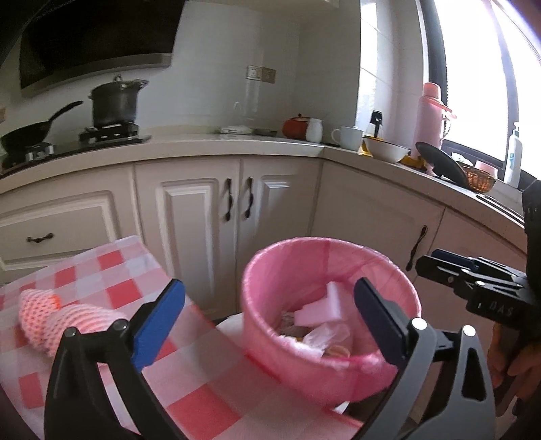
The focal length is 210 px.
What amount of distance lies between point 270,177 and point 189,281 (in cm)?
43.9

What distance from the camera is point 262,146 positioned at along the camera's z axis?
558 mm

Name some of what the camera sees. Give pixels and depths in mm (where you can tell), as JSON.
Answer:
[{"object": "pink foam net", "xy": [57, 318]}, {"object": "checked tablecloth", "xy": [112, 271], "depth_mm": 297}]

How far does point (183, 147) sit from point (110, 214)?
0.891ft

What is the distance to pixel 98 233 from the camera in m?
0.437

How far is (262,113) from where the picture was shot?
3.565 feet

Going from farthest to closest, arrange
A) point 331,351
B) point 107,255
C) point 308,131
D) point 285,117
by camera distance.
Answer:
point 285,117 > point 308,131 > point 107,255 > point 331,351

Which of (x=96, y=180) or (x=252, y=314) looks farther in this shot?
(x=96, y=180)

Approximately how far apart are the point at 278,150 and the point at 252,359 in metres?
0.533

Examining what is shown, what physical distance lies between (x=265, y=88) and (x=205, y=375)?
4.155ft

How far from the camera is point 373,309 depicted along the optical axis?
8.7 centimetres

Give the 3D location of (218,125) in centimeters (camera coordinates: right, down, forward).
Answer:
(-27.6, -51.7, 100.4)

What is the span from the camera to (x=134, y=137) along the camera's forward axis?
621 millimetres

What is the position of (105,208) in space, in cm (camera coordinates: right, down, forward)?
(-43.7, -3.8, 42.6)

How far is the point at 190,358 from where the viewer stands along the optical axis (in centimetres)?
19.4

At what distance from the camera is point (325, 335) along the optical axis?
0.948 feet

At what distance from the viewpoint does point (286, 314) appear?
1.233 feet

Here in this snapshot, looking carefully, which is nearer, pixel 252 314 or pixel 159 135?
pixel 252 314
